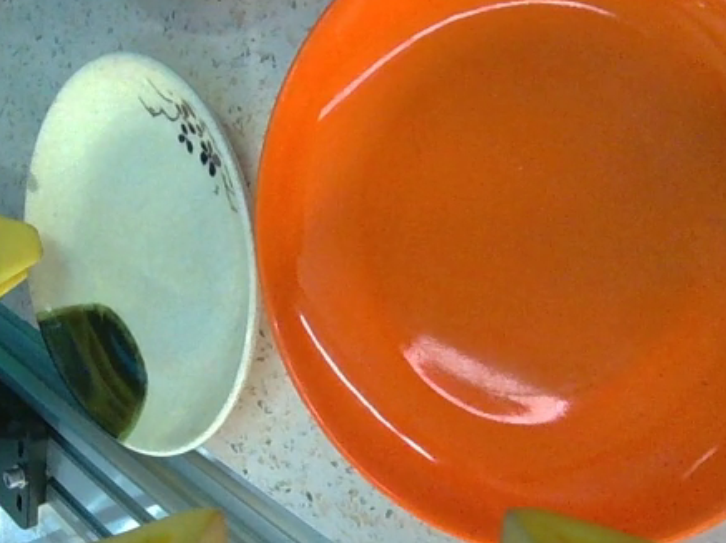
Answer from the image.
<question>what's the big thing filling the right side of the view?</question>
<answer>It's a shiny orange plate.</answer>
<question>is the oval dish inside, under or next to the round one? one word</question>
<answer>next</answer>
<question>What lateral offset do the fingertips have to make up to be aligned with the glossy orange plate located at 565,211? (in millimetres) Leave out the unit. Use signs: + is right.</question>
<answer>+48</answer>
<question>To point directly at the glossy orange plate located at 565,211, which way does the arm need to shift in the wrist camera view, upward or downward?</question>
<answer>up</answer>
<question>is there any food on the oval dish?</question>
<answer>No, it's empty.</answer>
